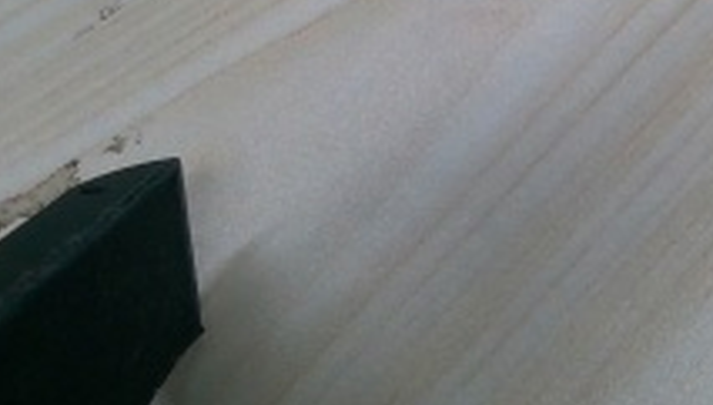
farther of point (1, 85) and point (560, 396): point (1, 85)
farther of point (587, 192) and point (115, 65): point (115, 65)
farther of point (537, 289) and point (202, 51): point (202, 51)
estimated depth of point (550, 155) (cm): 10.4
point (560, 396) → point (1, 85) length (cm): 9.7
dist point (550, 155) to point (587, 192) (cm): 0.8
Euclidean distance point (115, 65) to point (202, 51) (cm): 1.4
